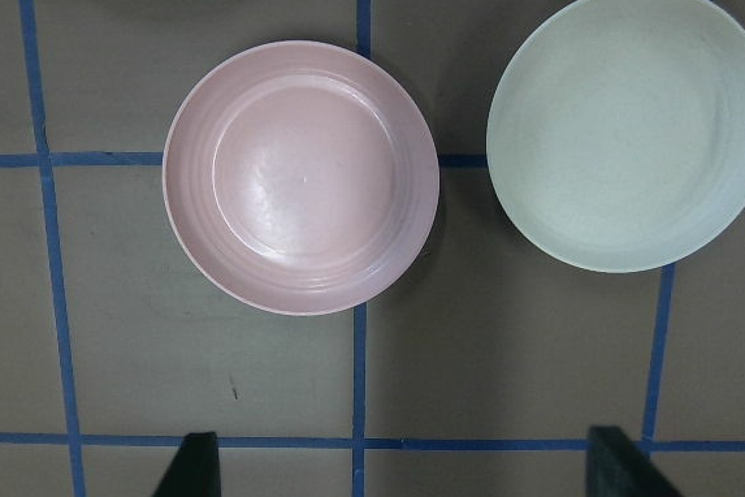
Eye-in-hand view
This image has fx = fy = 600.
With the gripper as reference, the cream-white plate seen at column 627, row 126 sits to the right.
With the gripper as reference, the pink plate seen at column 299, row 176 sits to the left.
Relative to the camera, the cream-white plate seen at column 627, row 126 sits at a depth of 441 mm.
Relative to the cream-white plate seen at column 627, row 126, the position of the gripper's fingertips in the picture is lower.
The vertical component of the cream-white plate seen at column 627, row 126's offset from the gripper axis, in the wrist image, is 98 mm up.
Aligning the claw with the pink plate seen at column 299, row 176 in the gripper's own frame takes 54 mm left and 61 mm up.
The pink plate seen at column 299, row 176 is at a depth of 458 mm.
